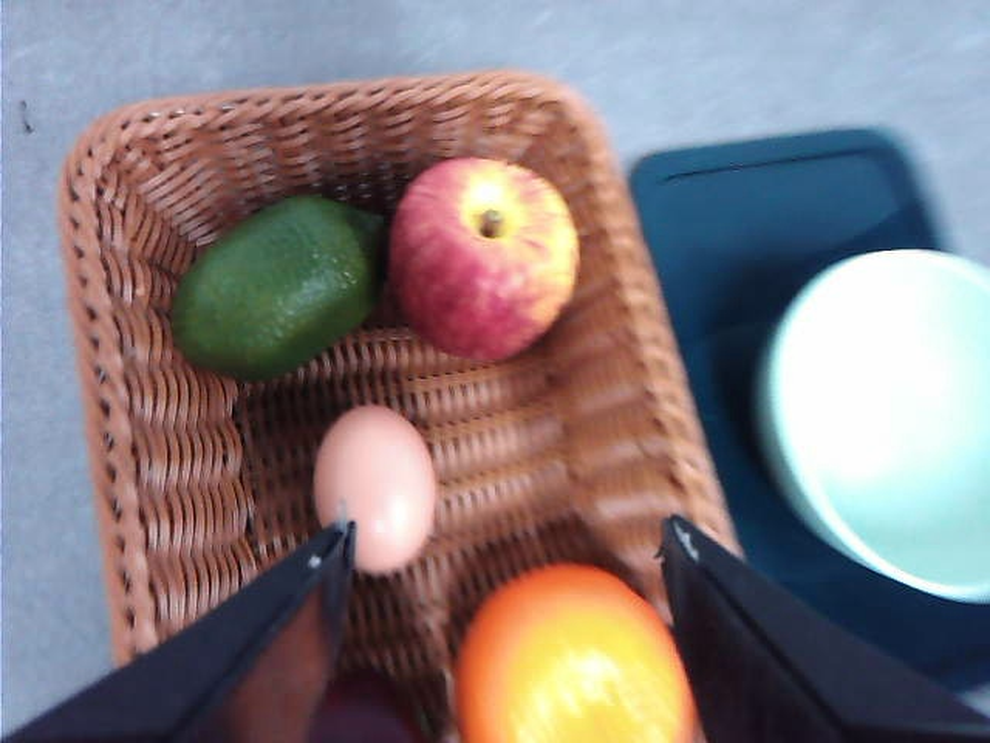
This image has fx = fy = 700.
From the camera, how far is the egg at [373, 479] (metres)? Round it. ~0.24 m
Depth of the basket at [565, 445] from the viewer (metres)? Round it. ~0.30 m
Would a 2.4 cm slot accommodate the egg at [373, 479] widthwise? no
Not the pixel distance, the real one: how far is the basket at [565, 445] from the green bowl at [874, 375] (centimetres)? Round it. ~16 cm
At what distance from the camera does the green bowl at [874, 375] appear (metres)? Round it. ~0.33 m
